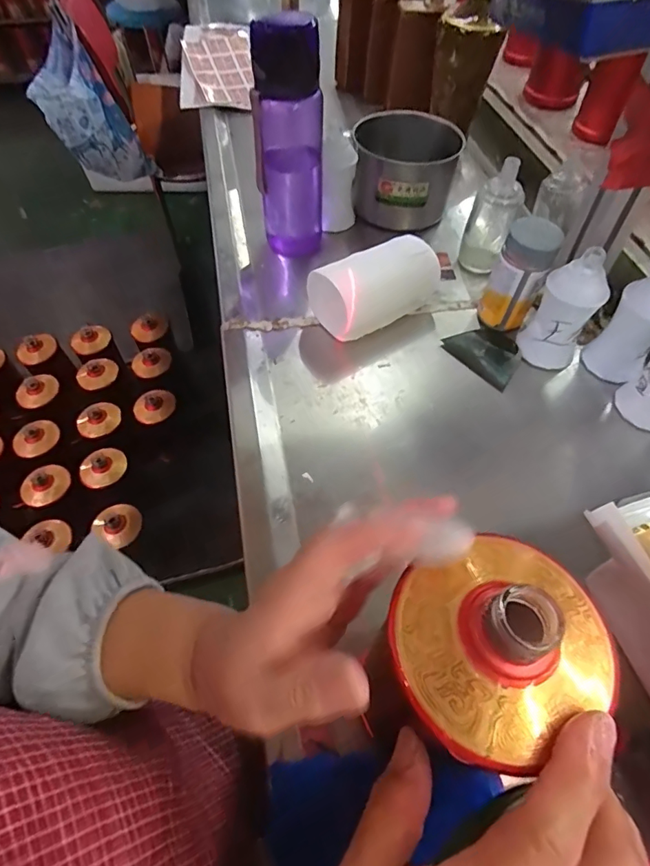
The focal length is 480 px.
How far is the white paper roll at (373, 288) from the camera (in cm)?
53.1
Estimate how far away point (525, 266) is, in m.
0.480
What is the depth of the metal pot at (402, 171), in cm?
63.3
